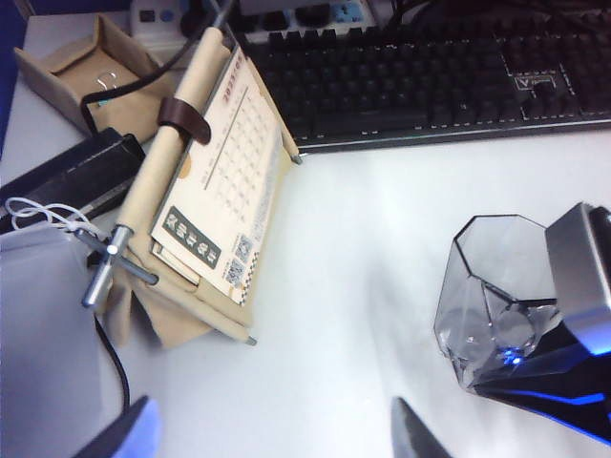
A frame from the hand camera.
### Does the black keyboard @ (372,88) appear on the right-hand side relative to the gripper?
yes

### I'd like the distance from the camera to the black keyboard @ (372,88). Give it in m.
0.445 metres

